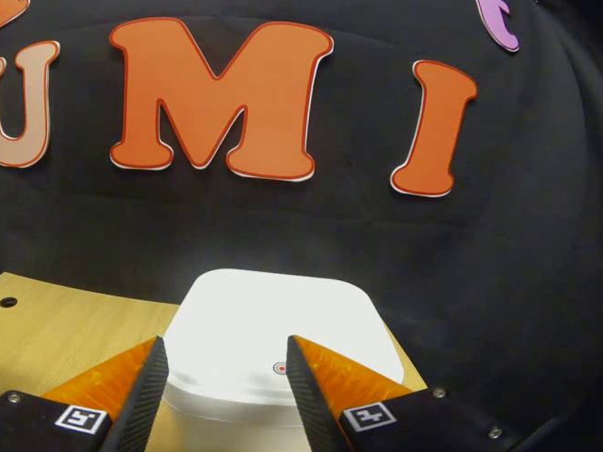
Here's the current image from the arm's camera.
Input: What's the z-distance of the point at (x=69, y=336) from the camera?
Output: Roughly 41.9 centimetres
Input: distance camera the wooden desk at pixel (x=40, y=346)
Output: Roughly 35.6 centimetres
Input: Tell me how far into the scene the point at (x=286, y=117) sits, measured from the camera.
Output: Roughly 41.5 centimetres
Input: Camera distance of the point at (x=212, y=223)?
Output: Roughly 50.2 centimetres
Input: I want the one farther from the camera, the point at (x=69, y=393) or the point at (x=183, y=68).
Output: The point at (x=183, y=68)
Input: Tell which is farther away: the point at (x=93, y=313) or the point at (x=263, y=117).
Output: The point at (x=93, y=313)
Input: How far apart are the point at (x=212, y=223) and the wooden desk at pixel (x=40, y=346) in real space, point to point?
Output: Roughly 47.8 centimetres
